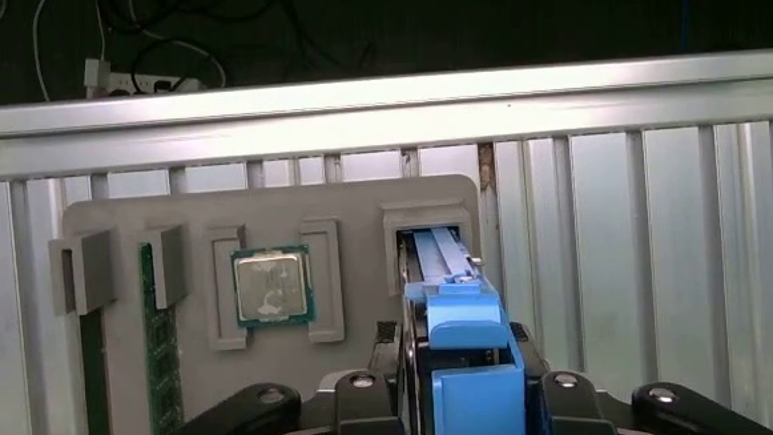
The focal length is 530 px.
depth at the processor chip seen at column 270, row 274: 25.1 centimeters
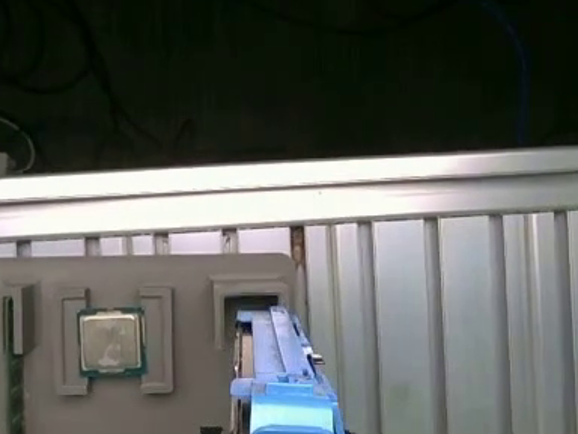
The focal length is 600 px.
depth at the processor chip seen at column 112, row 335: 32.8 centimeters
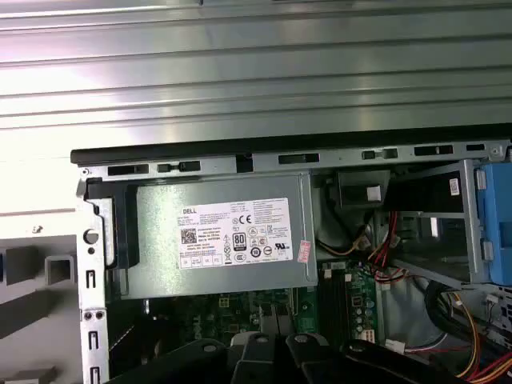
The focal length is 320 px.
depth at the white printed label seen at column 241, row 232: 21.5 centimeters
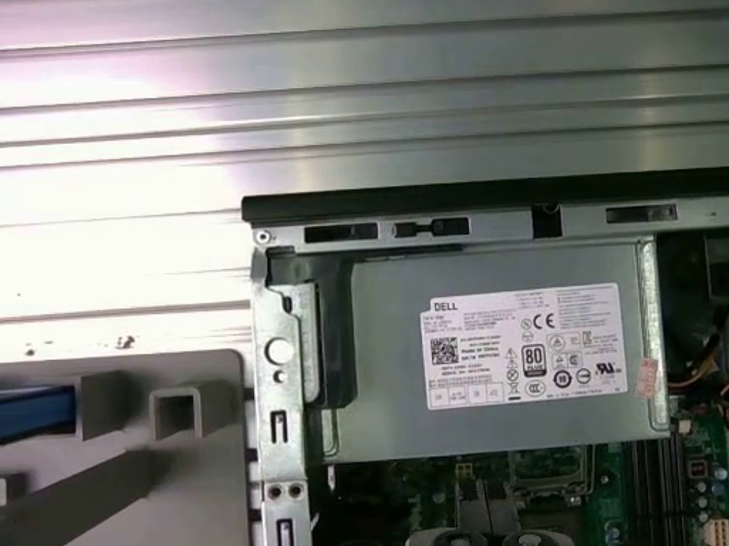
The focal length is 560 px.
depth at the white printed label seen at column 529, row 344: 21.6 centimeters
